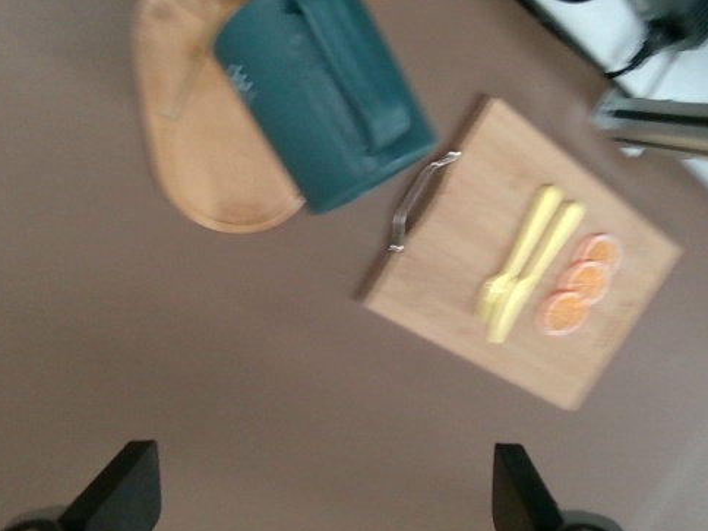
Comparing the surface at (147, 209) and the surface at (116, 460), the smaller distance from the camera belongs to the surface at (116, 460).
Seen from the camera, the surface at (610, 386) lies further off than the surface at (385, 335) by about 13.4 centimetres.
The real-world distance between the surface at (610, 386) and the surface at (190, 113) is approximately 61.1 centimetres.
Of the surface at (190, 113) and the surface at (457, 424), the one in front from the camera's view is the surface at (190, 113).
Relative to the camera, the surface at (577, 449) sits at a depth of 74.9 centimetres.
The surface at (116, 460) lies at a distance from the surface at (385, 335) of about 47.2 centimetres.
